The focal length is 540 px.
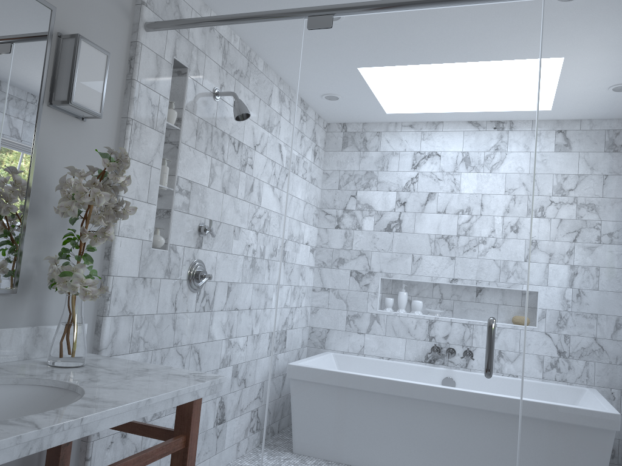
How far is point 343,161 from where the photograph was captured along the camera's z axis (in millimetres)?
6896

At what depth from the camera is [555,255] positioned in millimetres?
5758

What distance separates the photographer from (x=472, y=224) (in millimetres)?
6089

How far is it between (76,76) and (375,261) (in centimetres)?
463

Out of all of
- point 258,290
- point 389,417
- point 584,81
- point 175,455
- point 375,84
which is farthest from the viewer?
point 375,84

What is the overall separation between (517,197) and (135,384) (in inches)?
214

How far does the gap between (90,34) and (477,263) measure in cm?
478

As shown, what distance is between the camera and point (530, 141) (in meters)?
6.40

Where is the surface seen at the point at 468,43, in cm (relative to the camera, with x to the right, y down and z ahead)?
(173, -209, 594)

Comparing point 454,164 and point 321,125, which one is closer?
point 454,164

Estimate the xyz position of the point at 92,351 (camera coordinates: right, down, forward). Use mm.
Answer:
(-864, 467, 2131)

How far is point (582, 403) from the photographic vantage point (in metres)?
4.98

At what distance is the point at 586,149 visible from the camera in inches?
245

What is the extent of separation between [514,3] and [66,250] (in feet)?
17.9

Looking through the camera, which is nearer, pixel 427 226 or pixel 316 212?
pixel 427 226

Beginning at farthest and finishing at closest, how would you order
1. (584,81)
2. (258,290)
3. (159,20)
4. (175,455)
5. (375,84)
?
1. (375,84)
2. (584,81)
3. (258,290)
4. (159,20)
5. (175,455)

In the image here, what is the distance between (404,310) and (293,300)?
3.94 feet

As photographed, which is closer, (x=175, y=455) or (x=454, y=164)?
(x=175, y=455)

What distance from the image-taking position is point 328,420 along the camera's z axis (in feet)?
15.7

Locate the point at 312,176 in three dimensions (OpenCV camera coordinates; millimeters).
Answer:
(19, -707, 6709)

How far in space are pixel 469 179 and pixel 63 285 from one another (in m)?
5.40

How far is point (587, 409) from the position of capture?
4.42 meters

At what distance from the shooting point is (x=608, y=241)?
5738 mm
